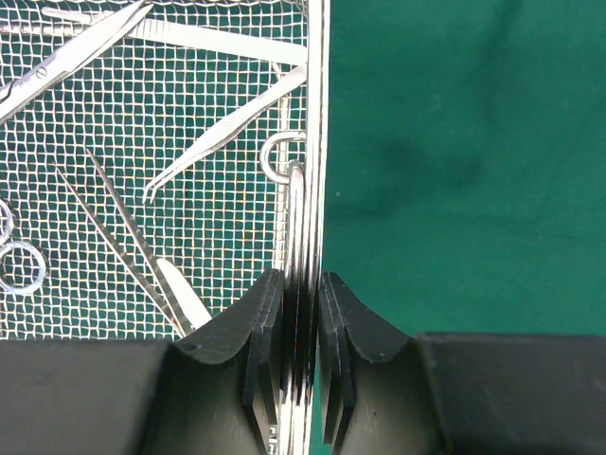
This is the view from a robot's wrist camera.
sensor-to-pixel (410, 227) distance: 24 cm
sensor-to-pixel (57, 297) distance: 22 cm
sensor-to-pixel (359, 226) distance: 24 cm
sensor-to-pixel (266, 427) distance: 8 cm
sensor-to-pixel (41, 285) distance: 22 cm
